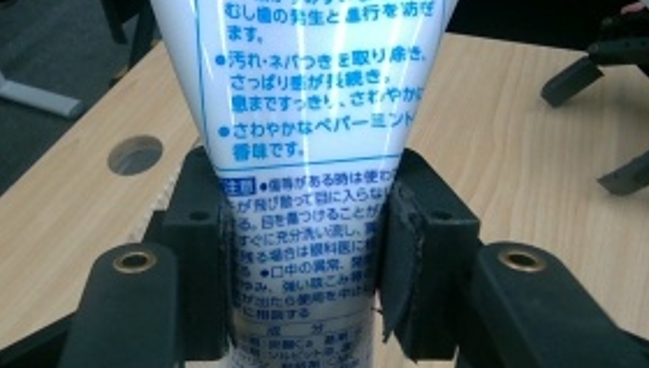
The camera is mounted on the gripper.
Which is closest to the camera between the spot at pixel [522, 341] and the spot at pixel [61, 149]? Answer in a sentence.
=> It's the spot at pixel [522, 341].
How far is the white-and-blue printed plastic toothpaste tube near [300, 52] from where the picture was taken? Tell me briefly.
=> Around 82mm.
How far does the spot at pixel [536, 295] lie from the point of view of this shot? Answer in a sentence.
=> I'd estimate 72mm.
From this vantage point, how far off is the spot at pixel [297, 151]? Tell me briefly.
=> 87mm, roughly.
How far away from the viewer does the spot at pixel [84, 82] sit? Answer in a sentence.
=> The depth is 1598mm.
how far away is the spot at pixel [265, 160] from the camera in this shot
Tell me briefly.
=> About 86mm.
